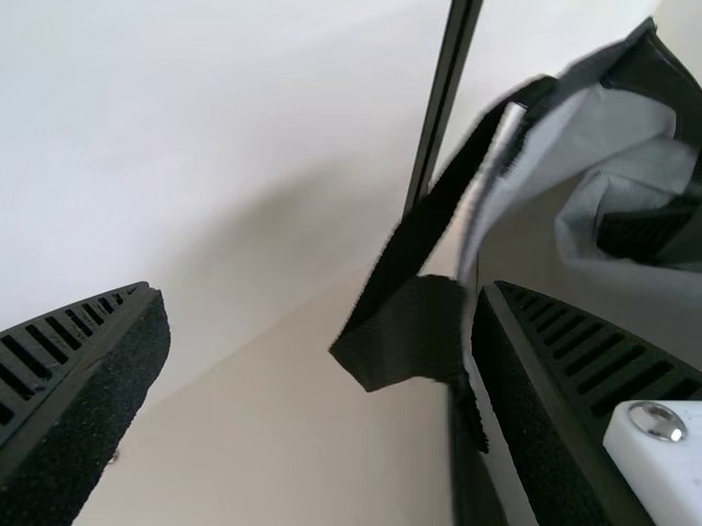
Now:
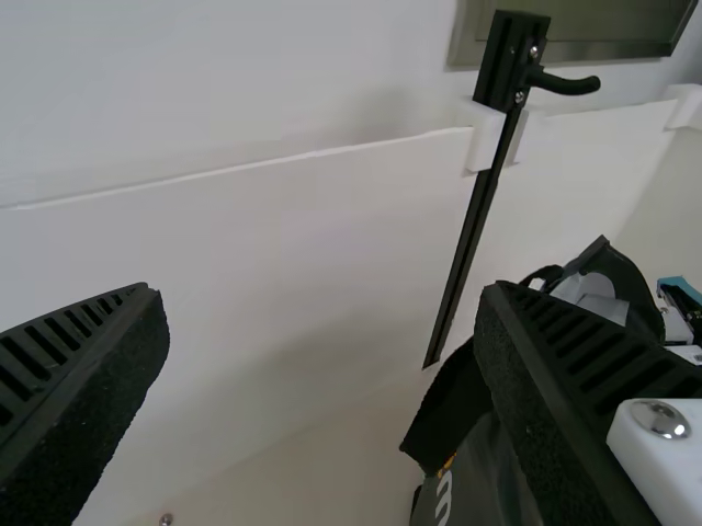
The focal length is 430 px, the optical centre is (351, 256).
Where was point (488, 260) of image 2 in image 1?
[473, 102]
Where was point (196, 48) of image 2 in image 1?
out of view
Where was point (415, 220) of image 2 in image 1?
[370, 48]
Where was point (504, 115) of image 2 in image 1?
out of view
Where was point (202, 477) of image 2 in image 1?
[147, 404]
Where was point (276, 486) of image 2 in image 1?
[237, 400]
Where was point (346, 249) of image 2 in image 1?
[267, 103]
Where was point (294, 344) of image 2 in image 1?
[221, 246]
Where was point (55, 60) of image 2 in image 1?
out of view
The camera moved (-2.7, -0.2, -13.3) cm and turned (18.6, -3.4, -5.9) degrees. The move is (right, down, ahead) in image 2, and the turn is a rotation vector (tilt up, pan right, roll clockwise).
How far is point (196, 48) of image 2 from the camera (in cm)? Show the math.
Same point in image 1: out of view, so can't triangulate
Depth ≈ 40.2 cm
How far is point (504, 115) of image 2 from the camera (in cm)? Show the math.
Same point in image 1: out of view, so can't triangulate
Depth ≈ 45.1 cm
